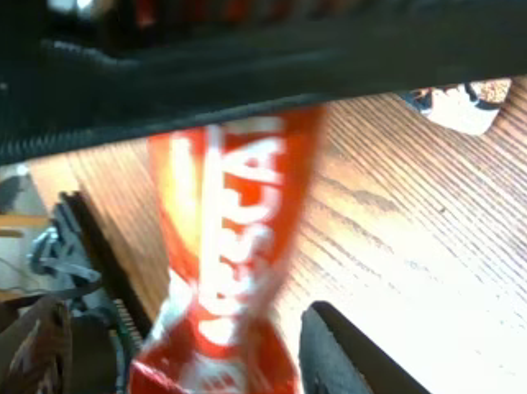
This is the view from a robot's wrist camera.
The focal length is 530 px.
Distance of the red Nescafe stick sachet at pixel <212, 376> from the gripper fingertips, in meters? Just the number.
0.009
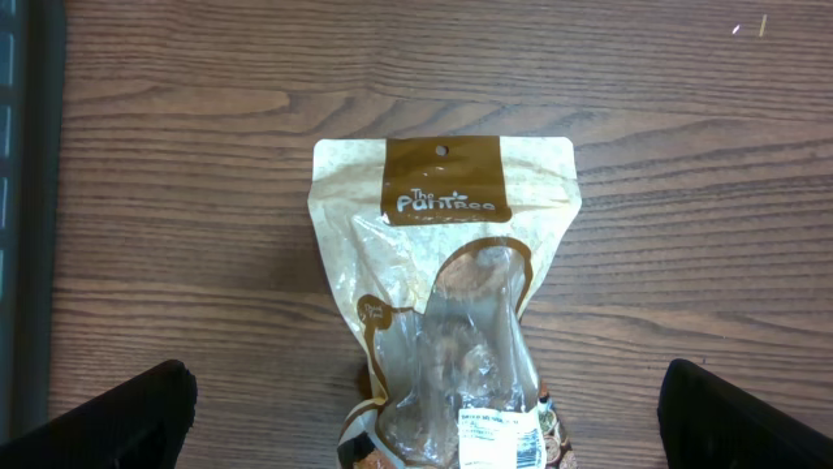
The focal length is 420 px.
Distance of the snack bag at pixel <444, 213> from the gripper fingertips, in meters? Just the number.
0.141
